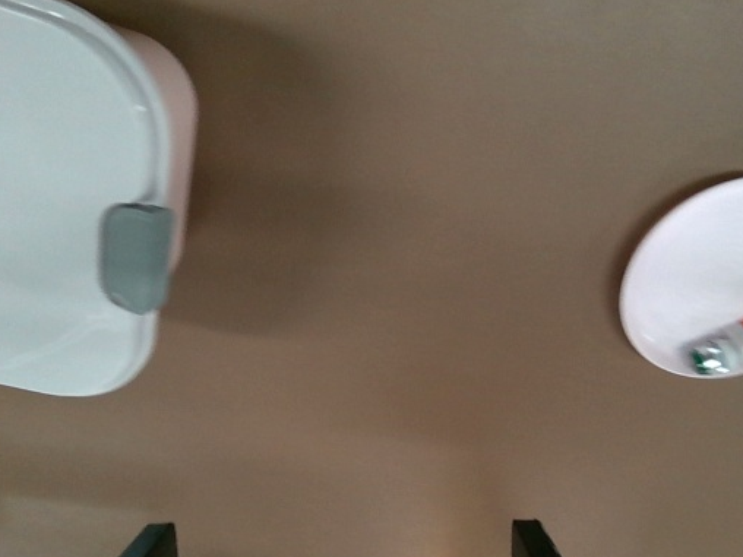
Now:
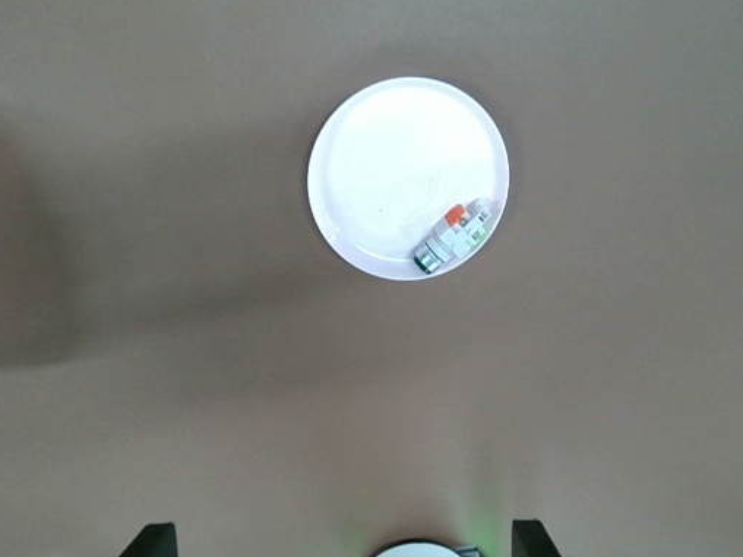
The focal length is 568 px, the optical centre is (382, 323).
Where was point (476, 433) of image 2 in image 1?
[635, 523]
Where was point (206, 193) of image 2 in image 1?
[517, 217]
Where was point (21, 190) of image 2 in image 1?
[318, 145]
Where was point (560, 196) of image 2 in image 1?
out of view
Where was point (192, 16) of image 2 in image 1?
[613, 30]
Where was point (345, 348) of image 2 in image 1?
[563, 411]
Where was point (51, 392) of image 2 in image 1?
[233, 360]
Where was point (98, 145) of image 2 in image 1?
[431, 127]
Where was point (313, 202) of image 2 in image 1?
[628, 268]
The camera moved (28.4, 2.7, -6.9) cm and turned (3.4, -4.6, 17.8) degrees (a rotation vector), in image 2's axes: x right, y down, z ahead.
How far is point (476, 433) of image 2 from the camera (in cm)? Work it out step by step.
Same point in image 1: (635, 523)
Lens distortion: small
With the camera's turn undone = (635, 523) rotated by (-3.4, 4.6, -17.8) degrees = (755, 470)
Shift in x = 755 - 476 = 279 px
Pixels from centre = 755 - 382 = 373 px
Depth = (focal length * move right - pixels from centre * move ahead) / shift = (568 * 28.4 - 373 * (-6.9)) / 279 = (16131.2 - (-2573.7)) / 279 = 18704.9 / 279 = 67.0 cm
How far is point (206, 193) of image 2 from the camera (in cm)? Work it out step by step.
Same point in image 1: (517, 217)
Lens distortion: small
With the camera's turn undone = (517, 217) rotated by (-3.4, 4.6, -17.8) degrees = (529, 206)
Shift in x = 529 - 206 = 323 px
Pixels from centre = 529 - 382 = 147 px
Depth = (focal length * move right - pixels from centre * move ahead) / shift = (568 * 28.4 - 147 * (-6.9)) / 323 = (16131.2 - (-1014.3)) / 323 = 17145.5 / 323 = 53.1 cm
